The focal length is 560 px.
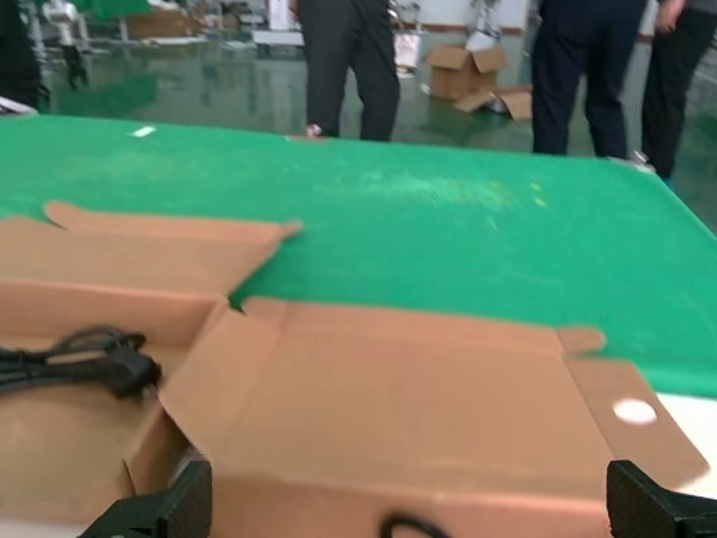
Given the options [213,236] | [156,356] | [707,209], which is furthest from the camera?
[707,209]

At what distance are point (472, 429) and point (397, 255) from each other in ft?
0.912

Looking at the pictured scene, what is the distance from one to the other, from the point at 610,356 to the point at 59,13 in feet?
9.993

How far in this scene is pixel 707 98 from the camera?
15.138 ft

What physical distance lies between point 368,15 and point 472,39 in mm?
2329

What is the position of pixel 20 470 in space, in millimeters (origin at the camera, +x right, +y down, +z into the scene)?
(-214, 128, 363)

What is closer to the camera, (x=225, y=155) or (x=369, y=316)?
(x=369, y=316)

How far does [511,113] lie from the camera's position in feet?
11.176

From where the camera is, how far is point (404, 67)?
4.640 metres

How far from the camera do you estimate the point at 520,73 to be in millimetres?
4625

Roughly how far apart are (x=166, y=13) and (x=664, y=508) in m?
6.638

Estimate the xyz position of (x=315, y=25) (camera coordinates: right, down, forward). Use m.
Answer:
(-0.137, -0.781, 1.771)

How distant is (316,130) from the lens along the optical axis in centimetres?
192.4

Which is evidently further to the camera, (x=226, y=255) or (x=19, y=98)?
(x=19, y=98)

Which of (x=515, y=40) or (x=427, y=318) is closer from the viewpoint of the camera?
(x=427, y=318)

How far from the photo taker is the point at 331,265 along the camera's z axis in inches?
22.87

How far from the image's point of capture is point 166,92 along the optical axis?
3.924 meters

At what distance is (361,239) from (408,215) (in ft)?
0.293

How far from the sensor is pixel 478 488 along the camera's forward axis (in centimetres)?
30.5

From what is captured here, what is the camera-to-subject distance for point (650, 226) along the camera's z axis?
675mm

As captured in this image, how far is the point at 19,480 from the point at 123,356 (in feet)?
0.319

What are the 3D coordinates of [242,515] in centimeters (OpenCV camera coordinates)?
(-6.3, 13.6, 31.3)

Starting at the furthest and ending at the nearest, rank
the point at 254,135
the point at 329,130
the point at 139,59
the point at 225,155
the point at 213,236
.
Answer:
the point at 139,59 > the point at 329,130 > the point at 254,135 > the point at 225,155 > the point at 213,236
